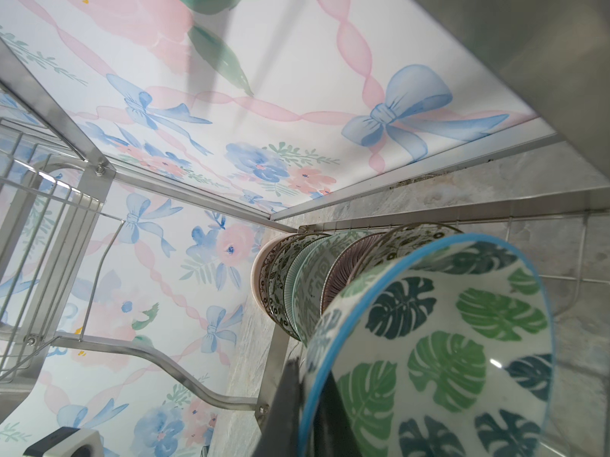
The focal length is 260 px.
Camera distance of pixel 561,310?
approximately 172 millimeters
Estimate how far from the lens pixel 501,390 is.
approximately 127 millimeters
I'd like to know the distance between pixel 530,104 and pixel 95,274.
approximately 921 millimeters
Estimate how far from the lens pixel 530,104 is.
approximately 69 millimeters
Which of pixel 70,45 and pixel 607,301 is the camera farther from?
pixel 70,45
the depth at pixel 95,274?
approximately 716 millimeters
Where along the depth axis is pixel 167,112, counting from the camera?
approximately 431 millimeters
